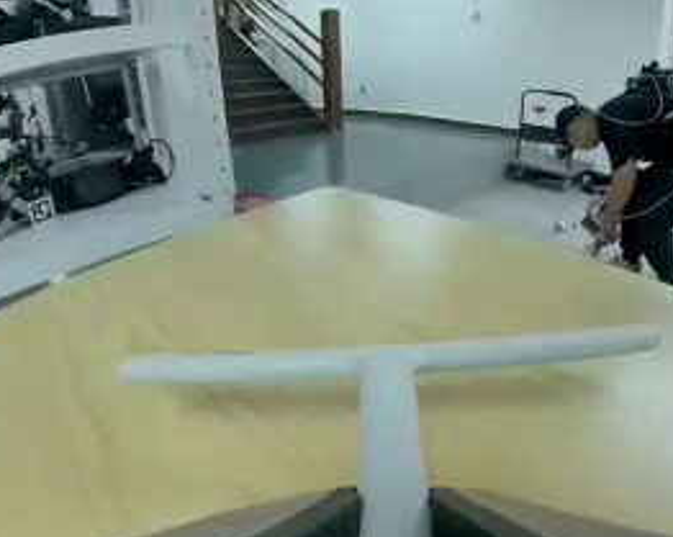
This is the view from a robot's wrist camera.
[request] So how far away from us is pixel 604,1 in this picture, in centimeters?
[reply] 270.7 cm.
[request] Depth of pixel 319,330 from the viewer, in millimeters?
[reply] 267 mm.
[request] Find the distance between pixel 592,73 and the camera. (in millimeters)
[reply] 3034 mm.
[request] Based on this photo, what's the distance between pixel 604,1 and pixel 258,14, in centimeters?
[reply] 390.6 cm.
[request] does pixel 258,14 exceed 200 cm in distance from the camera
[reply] Yes.
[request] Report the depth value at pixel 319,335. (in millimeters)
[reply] 262 mm.
